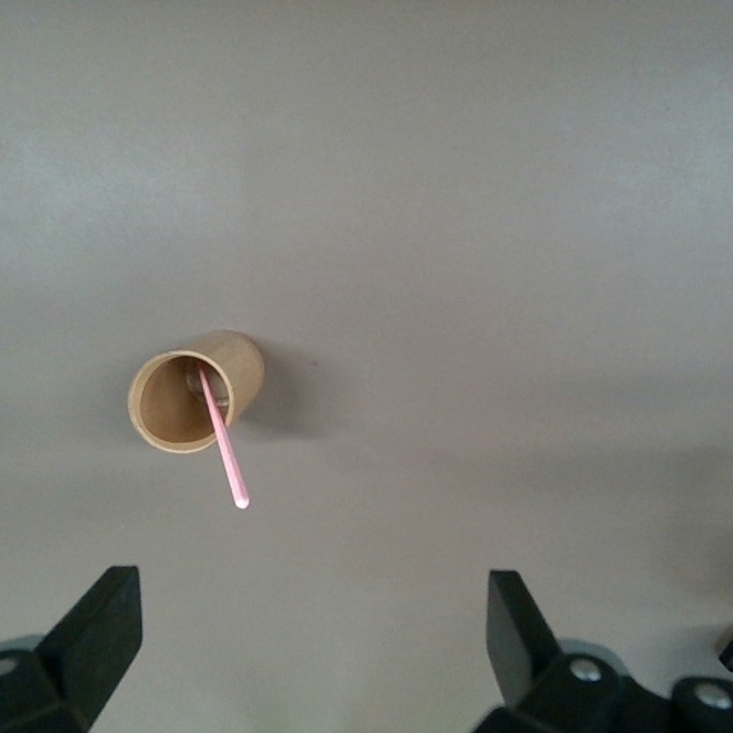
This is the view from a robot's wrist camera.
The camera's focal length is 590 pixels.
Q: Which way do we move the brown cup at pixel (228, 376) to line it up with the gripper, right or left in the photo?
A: right
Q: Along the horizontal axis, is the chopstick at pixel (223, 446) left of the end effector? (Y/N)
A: Y
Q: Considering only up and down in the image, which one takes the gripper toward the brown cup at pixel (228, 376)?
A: up
